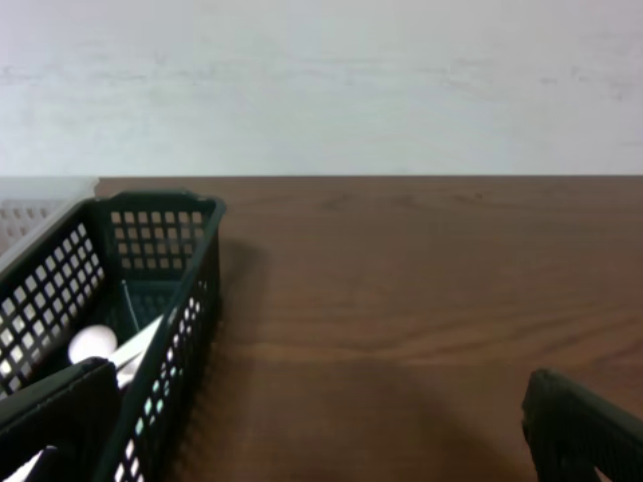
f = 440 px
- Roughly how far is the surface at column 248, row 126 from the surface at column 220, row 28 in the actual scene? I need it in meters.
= 0.120
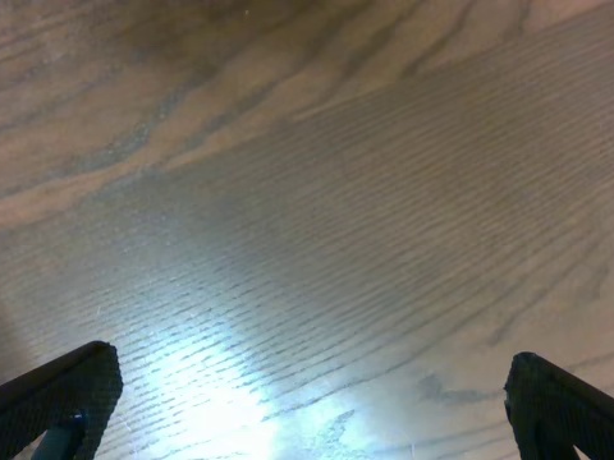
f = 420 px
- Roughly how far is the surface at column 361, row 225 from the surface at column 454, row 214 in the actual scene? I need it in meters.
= 0.058
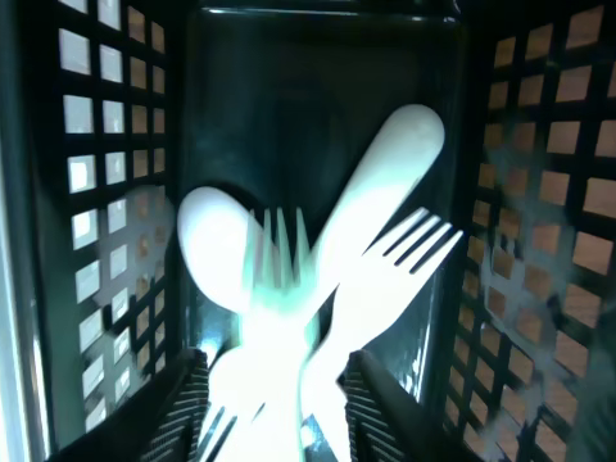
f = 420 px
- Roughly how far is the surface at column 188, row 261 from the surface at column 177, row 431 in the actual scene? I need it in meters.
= 0.073
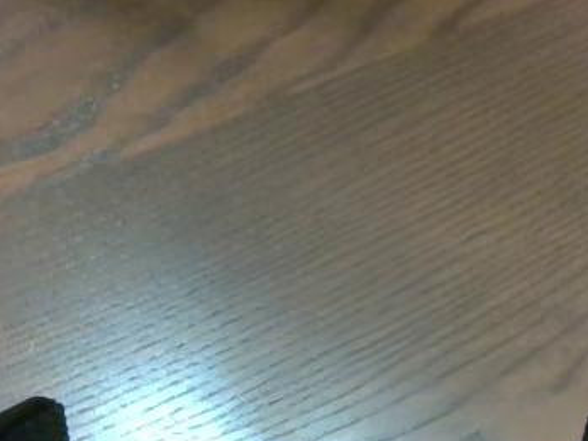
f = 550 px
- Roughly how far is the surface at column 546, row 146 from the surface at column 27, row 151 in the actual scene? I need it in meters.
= 0.219
